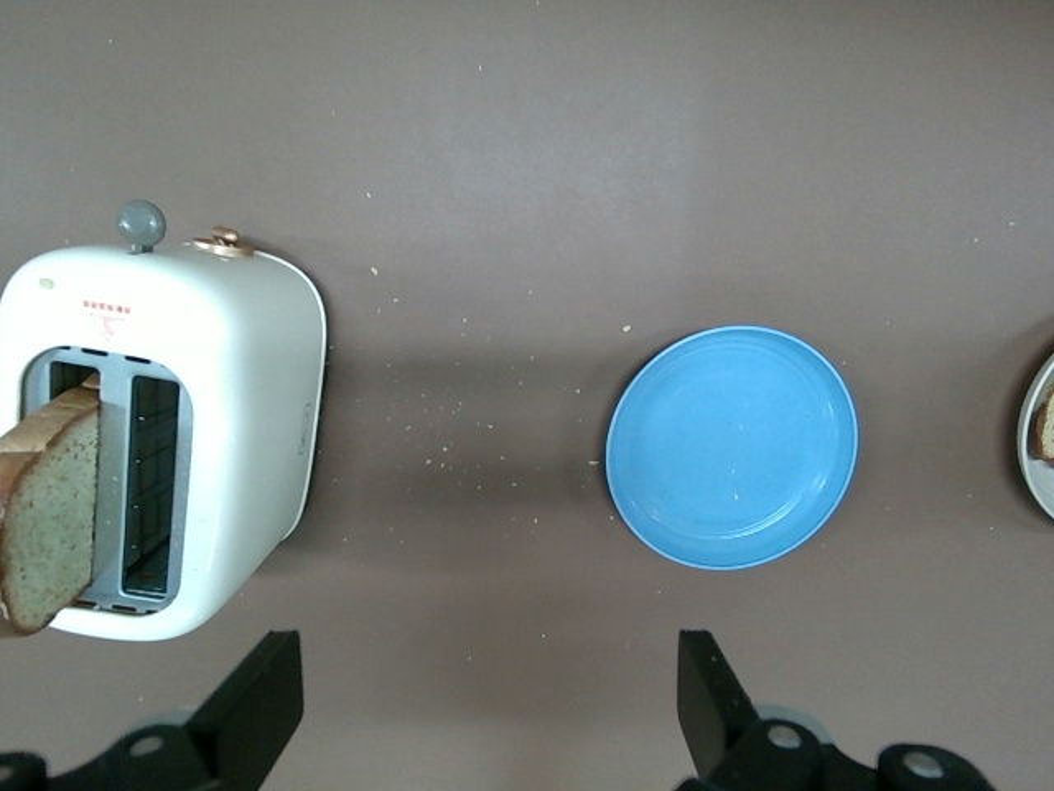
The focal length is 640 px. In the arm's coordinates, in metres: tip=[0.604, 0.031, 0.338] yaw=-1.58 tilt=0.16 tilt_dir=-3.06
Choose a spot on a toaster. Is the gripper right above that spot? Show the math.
Toaster: pixel (214, 427)
Where the gripper would land: (512, 371)
Offset right in the image ≈ -0.156 m
Offset up in the image ≈ 0.007 m (measured parallel to the ground, though from here the point appears below the landing spot)
Image right, in the arm's axes = (cos(yaw), sin(yaw)) = (cos(-1.58), sin(-1.58)) = (-0.009, -1.000)
Image up, in the arm's axes = (-sin(yaw), cos(yaw)) = (1.000, -0.009)
Move = offset right × image right + offset up × image up = -0.156 × (-0.009, -1.000) + 0.007 × (1.000, -0.009) = (0.008, 0.156) m
Target = tip + move = (0.604, 0.031) + (0.008, 0.156) = (0.612, 0.187) m
Length of the move = √(0.008² + 0.156²) = 0.156 m
Lined up (within 0.02 m)? 0.156 ≥ 0.02, so no
